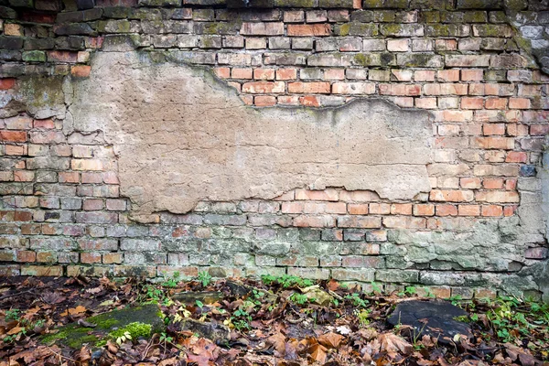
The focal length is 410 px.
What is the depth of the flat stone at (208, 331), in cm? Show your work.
Endpoints: (179, 323), (231, 337)
True size ~ 34.6 cm
Size in pixels = sqrt((231 - 179)**2 + (337 - 323)**2) = 54 px
Distance from the camera = focal length * true size / size in pixels = 410 * 34.6 / 54 = 262.7 cm
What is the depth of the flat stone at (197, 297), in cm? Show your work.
Endpoints: (171, 297), (223, 297)
True size ~ 40.0 cm
Size in pixels = 223 - 171 = 52 px
Distance from the camera = focal length * true size / size in pixels = 410 * 40.0 / 52 = 315.4 cm
